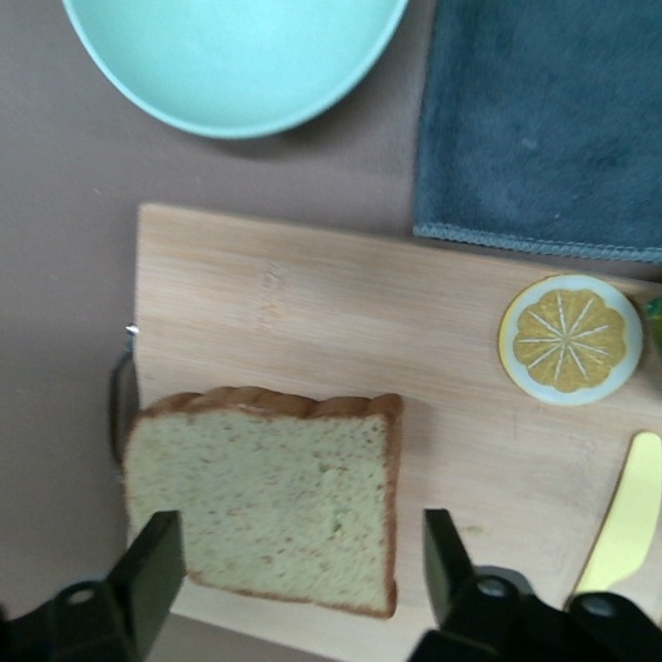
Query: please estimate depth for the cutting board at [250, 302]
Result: 25.7 cm
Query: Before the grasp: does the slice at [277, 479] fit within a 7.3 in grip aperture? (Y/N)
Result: Y
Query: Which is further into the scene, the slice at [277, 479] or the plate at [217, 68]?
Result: the slice
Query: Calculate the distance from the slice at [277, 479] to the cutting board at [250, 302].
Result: 8.7 cm
